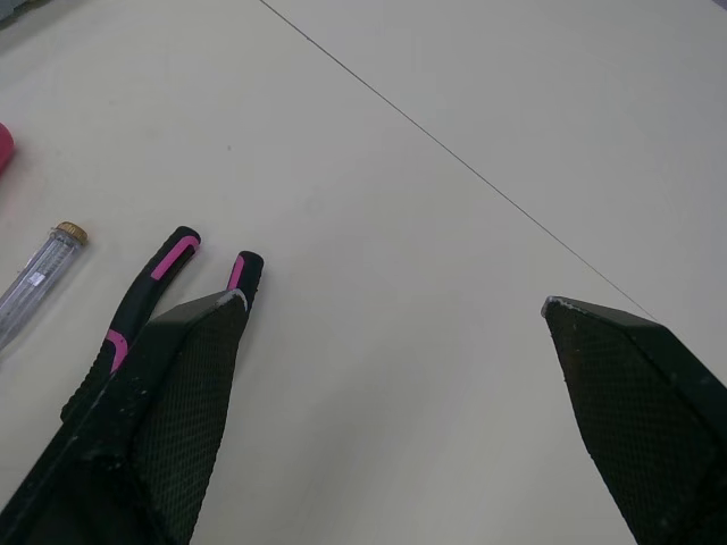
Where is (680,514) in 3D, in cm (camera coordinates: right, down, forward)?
(4.4, 3.3, 6.1)

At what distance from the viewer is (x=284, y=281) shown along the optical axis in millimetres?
221

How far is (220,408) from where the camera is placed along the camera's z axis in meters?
0.086

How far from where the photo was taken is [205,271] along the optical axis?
214mm

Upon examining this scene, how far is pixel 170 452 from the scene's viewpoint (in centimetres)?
6.2

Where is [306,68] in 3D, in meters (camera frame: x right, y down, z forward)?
(-0.038, -0.133, 0.285)

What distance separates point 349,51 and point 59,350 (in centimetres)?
24.8

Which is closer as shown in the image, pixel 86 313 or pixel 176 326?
pixel 176 326

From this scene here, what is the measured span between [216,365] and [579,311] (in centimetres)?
7.0

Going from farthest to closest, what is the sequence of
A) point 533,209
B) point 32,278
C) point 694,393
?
point 533,209 > point 32,278 > point 694,393

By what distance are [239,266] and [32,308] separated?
8.8 centimetres

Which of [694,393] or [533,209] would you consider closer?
[694,393]

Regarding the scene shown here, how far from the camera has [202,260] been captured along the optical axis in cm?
21.6

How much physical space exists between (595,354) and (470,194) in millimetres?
213

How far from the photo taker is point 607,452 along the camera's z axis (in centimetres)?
7.7

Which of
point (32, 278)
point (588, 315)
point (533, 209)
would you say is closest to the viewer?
point (588, 315)

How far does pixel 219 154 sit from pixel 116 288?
0.090 meters

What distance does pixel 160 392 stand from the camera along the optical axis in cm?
5.9

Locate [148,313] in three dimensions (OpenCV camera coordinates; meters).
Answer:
(-0.094, 0.018, 0.192)

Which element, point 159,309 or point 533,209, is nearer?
point 159,309

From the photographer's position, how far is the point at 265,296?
0.215 m

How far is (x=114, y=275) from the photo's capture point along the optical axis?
0.203m

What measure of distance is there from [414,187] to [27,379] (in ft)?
0.701
